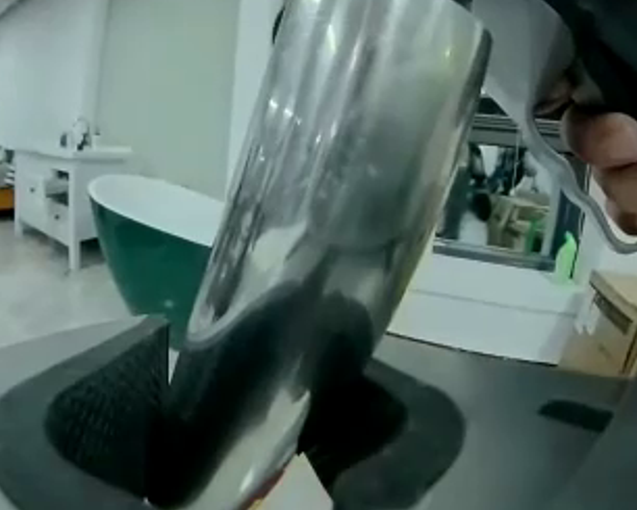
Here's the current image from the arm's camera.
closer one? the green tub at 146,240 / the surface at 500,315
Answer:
The green tub at 146,240
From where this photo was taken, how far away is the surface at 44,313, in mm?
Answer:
1190 mm
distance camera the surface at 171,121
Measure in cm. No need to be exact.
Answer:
184 cm
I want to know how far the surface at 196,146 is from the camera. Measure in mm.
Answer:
1842 mm
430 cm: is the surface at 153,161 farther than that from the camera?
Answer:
No
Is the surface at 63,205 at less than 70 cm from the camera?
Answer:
No
